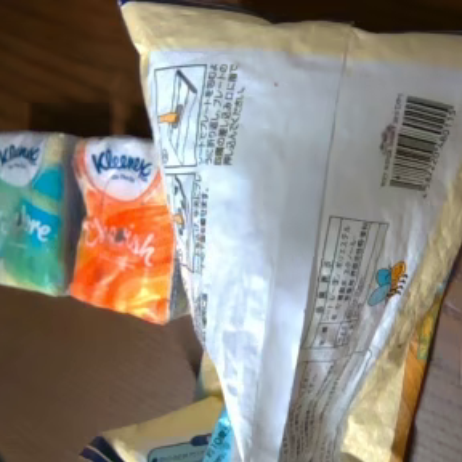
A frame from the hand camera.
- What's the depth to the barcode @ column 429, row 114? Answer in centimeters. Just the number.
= 14.4
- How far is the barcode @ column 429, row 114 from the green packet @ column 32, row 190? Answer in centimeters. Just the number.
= 17.1
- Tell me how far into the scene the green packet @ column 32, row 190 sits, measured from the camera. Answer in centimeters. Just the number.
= 23.1
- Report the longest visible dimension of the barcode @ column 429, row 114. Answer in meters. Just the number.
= 0.024
